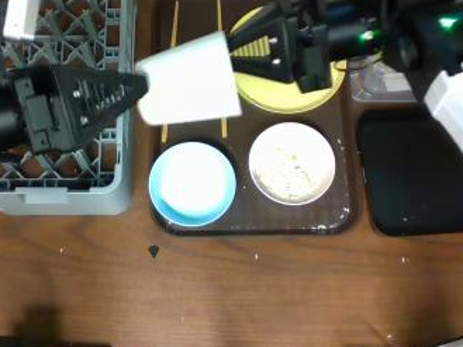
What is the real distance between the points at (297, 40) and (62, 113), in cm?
22.1
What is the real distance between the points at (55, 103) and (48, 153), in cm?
4.7
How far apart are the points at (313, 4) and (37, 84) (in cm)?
24.8
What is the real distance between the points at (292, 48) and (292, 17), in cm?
2.9
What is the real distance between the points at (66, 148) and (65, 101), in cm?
3.4
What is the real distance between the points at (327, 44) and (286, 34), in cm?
4.0
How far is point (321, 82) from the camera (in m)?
0.557
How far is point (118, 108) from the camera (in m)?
0.502
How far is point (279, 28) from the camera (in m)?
0.562
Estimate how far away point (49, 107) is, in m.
0.470
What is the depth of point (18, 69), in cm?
52.6
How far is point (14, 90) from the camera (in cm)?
47.7
